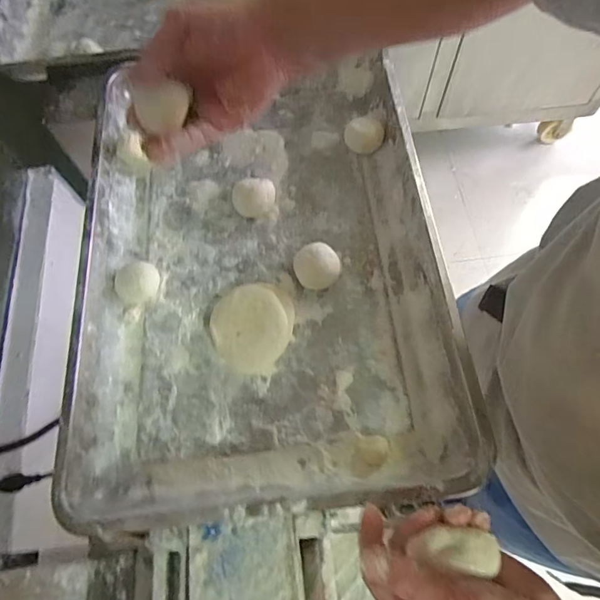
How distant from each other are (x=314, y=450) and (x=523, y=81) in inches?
55.48

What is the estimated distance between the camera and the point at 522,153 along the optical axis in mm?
1673

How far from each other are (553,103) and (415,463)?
1497mm

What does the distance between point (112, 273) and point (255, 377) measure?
0.212 meters

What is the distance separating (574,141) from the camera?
5.367 ft

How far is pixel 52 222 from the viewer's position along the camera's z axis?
1164mm

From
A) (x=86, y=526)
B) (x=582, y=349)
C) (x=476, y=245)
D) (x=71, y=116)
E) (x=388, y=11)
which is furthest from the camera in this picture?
(x=476, y=245)

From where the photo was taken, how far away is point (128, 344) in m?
0.505

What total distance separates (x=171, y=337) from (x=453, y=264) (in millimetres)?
1203

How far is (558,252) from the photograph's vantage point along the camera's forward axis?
35.8 cm

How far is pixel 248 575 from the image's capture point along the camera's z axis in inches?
16.20

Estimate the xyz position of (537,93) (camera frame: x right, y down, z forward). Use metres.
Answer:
(0.749, -0.654, 1.413)

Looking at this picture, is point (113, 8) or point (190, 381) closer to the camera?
point (190, 381)

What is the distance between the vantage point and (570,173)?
1.595 m

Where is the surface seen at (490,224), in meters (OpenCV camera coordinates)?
(0.664, -0.264, 1.562)

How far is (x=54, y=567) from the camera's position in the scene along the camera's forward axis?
35.3cm

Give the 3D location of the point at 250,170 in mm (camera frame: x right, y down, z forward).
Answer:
(-65, -170, 587)

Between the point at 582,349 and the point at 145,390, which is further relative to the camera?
the point at 145,390

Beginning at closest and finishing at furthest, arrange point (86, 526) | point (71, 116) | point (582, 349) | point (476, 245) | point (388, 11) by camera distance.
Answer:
point (582, 349), point (388, 11), point (86, 526), point (71, 116), point (476, 245)

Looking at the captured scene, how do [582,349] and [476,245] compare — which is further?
[476,245]

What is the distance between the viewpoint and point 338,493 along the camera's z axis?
389mm

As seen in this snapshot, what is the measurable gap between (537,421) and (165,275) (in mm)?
410

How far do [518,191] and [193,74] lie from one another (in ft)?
5.017
